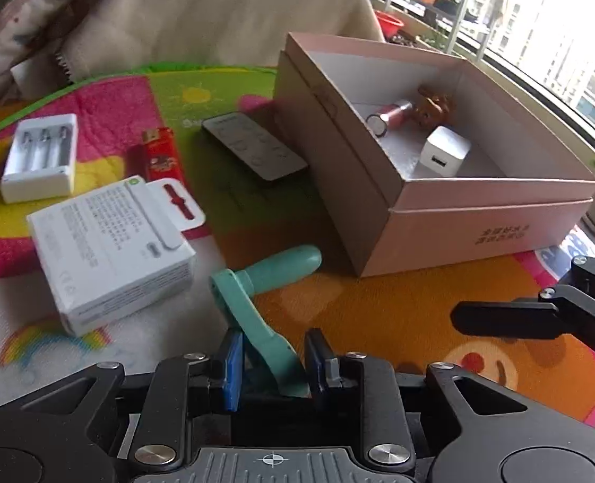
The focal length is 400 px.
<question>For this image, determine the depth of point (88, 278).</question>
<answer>approximately 15.5 cm</answer>
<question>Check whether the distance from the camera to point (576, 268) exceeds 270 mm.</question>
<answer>no</answer>
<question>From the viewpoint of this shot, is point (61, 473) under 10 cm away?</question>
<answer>yes</answer>
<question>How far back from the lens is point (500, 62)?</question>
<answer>approximately 192.1 cm</answer>
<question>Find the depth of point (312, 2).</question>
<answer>approximately 37.4 cm</answer>
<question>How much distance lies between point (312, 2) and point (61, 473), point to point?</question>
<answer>approximately 44.4 cm</answer>
